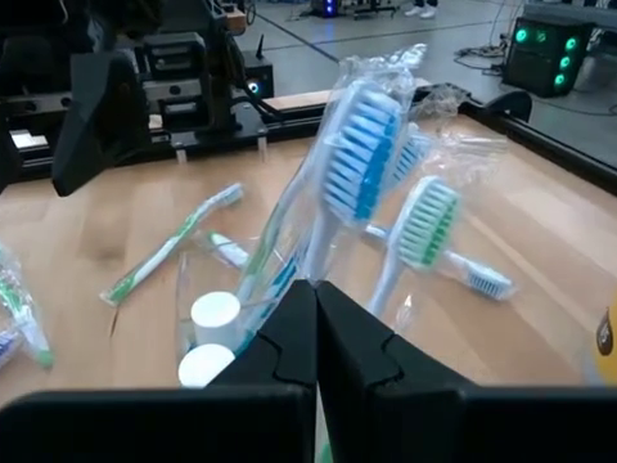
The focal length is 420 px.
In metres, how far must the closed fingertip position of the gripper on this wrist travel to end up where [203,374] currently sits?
0.073

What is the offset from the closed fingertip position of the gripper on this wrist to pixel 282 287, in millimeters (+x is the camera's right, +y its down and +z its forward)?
(-17, 12, 112)

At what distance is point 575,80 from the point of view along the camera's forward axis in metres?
3.240

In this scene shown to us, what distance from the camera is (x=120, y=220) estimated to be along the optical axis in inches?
16.59

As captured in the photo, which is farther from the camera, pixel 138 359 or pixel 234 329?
pixel 138 359

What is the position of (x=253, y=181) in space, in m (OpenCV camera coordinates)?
(-0.064, -0.057, 0.482)

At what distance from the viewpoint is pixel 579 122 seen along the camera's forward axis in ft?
9.280

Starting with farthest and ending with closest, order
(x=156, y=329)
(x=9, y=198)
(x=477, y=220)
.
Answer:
(x=9, y=198) > (x=477, y=220) > (x=156, y=329)

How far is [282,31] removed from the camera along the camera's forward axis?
5.155 metres

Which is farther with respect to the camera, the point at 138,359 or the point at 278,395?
the point at 138,359

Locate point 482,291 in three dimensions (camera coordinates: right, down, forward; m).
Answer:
(0.130, 0.045, 0.325)

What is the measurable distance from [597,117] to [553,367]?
3265 millimetres

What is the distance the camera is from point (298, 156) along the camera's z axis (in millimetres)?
533

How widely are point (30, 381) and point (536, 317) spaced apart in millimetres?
351

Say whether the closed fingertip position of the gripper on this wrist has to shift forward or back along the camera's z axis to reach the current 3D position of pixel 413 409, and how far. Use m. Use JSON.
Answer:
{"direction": "back", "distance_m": 0.061}

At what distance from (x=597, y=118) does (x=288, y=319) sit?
346.2cm

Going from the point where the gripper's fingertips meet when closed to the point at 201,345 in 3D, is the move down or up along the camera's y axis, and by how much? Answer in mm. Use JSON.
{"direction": "down", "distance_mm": 33}

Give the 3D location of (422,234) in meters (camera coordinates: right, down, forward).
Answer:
(0.036, 0.001, 0.138)

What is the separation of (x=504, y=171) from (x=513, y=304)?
0.716 feet

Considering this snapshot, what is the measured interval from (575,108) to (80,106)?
354.9 centimetres

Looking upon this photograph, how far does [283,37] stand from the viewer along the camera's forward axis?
16.383 ft

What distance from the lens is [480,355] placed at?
0.921 ft

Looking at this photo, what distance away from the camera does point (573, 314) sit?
0.309 metres

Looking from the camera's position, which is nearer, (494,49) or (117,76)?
(117,76)

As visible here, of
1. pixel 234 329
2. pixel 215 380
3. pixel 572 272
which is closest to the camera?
pixel 215 380

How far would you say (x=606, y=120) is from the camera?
9.349 ft

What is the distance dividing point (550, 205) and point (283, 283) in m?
0.329
